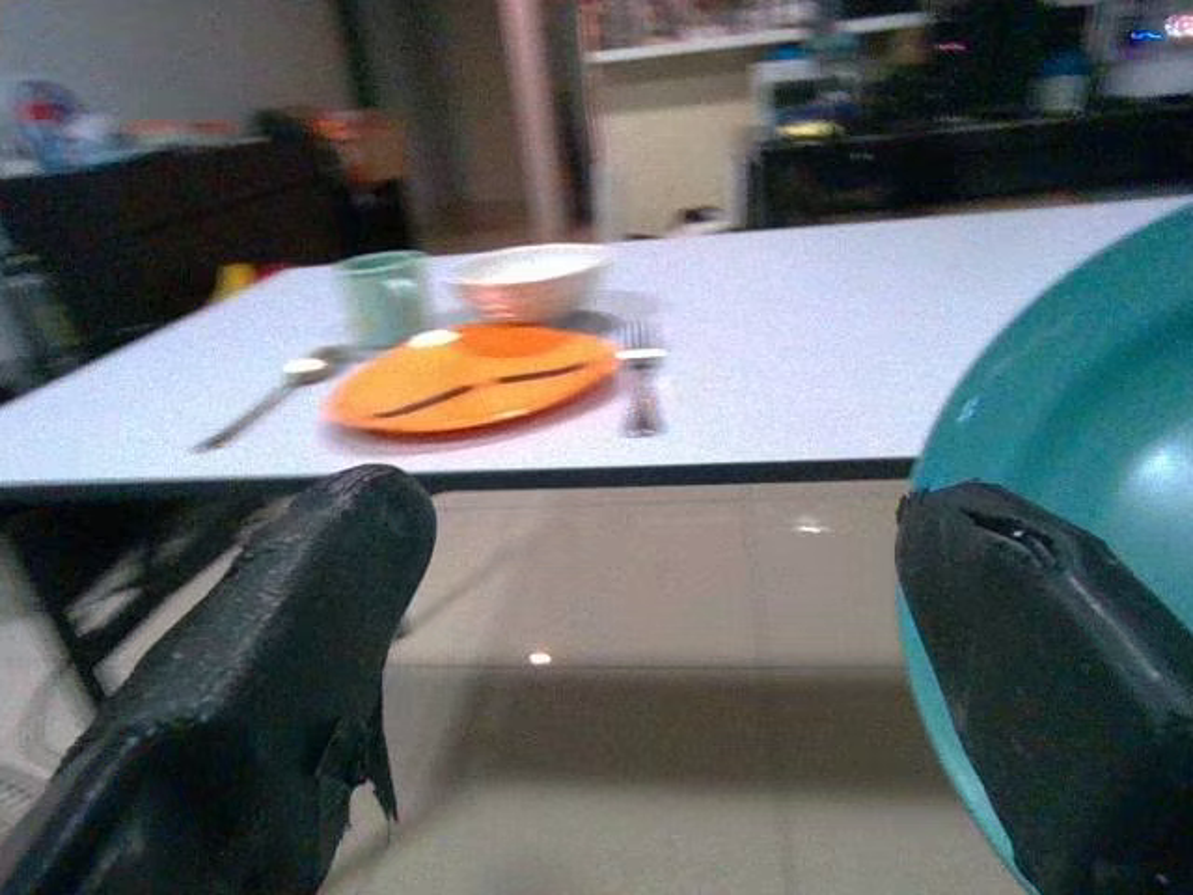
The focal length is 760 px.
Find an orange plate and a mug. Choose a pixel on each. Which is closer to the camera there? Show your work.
Orange plate: at (407, 373), depth ≈ 60.4 cm
Mug: at (383, 280), depth ≈ 68.5 cm
Compare the depths: 60.4 < 68.5
Closer to the camera: orange plate
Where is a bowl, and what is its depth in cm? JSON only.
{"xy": [528, 284], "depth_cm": 63.4}
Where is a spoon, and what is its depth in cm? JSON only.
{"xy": [304, 371], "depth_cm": 64.1}
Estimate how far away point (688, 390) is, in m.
0.543
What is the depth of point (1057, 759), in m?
0.067
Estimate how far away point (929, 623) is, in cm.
9.2
